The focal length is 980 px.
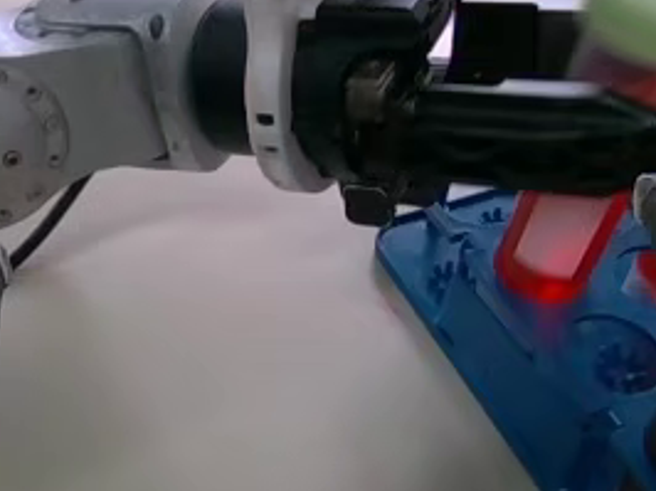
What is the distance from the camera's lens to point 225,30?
257mm

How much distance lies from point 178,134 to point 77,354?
0.077m

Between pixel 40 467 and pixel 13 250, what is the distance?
0.086 meters

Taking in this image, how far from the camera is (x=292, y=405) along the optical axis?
11.60 inches

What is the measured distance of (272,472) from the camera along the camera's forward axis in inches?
10.92

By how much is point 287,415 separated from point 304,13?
0.393 ft

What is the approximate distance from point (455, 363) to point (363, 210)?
7.0 cm

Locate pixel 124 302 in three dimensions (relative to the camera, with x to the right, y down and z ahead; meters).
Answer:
(-0.066, 0.018, 0.311)

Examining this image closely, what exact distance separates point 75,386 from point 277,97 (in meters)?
0.107

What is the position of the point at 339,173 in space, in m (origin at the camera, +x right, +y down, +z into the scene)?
(0.002, -0.019, 0.259)

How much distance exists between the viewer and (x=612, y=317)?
28.5 cm

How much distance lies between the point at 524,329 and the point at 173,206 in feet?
0.443

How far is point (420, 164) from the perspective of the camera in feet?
0.817

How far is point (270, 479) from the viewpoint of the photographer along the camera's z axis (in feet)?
0.903

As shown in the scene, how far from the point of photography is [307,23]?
0.241m

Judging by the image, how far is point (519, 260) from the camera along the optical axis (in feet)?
0.939

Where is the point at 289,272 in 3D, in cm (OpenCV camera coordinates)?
(-1.4, 0.9, 33.5)

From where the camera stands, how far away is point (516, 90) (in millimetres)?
240
